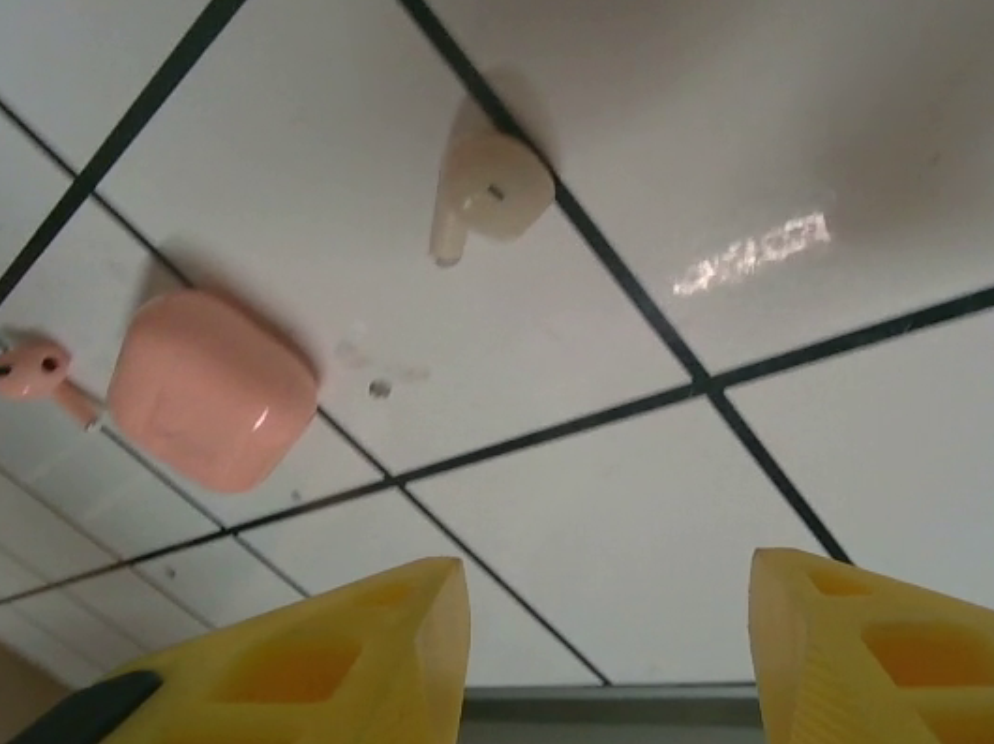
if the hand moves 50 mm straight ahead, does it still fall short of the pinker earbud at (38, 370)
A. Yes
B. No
A.

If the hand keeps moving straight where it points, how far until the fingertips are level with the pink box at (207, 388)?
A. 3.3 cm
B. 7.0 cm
B.

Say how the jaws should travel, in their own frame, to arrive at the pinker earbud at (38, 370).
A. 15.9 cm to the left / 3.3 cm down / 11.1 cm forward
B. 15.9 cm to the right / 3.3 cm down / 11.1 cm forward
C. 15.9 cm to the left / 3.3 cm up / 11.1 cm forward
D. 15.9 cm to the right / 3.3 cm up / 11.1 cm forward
A.

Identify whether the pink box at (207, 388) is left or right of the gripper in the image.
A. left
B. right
A.

